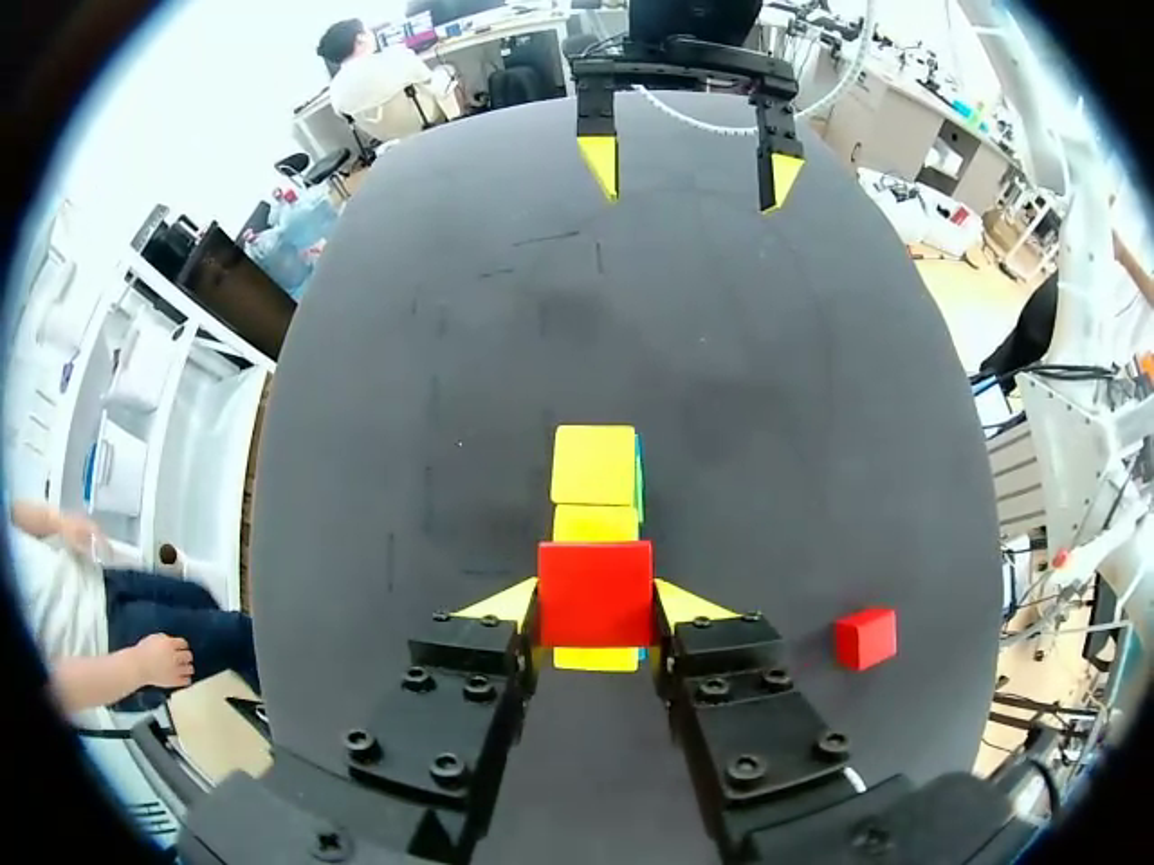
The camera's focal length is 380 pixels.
[request] Estimate how far from the lens the yellow cube at [595, 458] is. (Unit: inches) A rough figure will do.
[reply] Approximately 6 inches.
[request] Q: distance between the yellow cube at [595, 458] and the red cube at [595, 586] in inches? A rough figure will do.
[reply] Approximately 2 inches.
[request] Tell me if the yellow cube at [595, 458] is wider than 0.6 inches. (yes/no)
[reply] Yes.
